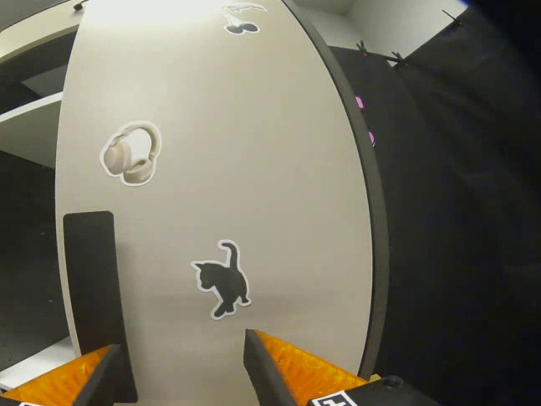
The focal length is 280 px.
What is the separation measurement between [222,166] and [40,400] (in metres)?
0.185

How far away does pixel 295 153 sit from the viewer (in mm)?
201

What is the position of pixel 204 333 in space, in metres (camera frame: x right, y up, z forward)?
(-0.039, -0.102, 0.159)

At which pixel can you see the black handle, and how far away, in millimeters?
(94, 295), 124 millimeters

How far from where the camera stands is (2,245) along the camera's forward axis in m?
0.264

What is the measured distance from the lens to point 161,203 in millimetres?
167

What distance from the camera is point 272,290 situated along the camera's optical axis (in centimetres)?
17.8

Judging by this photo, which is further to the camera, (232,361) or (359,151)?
(359,151)

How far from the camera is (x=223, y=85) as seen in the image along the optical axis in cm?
19.8

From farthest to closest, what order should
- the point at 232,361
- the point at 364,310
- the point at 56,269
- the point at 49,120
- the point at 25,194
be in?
the point at 56,269 → the point at 25,194 → the point at 49,120 → the point at 364,310 → the point at 232,361

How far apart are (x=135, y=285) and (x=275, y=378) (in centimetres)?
11.6

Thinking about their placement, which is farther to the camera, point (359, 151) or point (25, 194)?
point (25, 194)

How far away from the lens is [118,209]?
0.158 m

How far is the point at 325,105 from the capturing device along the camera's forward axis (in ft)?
0.723

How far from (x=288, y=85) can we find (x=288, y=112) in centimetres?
3.3

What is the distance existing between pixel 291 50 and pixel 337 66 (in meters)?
0.049

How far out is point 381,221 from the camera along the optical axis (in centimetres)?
21.5

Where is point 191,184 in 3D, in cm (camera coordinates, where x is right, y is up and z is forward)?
(-5.3, 1.5, 17.5)
